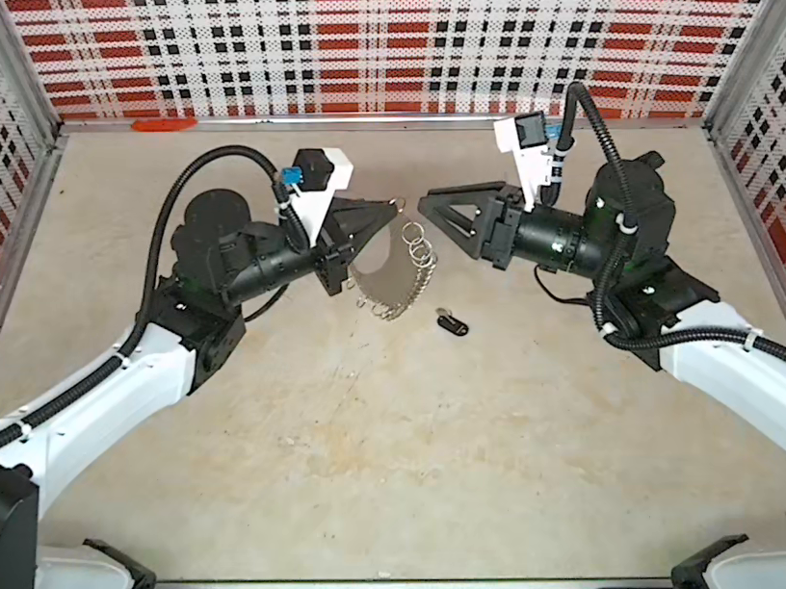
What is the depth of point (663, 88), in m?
1.238
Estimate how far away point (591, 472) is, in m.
0.859
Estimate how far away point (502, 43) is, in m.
1.189
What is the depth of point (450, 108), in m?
1.297
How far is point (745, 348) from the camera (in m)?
0.533
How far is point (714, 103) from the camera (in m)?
1.248
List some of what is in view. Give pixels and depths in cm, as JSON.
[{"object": "black key tag with key", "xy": [447, 320], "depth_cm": 99.0}]
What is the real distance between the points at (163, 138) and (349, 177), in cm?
67.8
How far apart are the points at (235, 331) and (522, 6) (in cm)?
74.4
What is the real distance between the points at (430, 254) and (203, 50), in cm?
63.5
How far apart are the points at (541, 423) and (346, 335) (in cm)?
28.0
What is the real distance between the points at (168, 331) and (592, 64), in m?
0.905
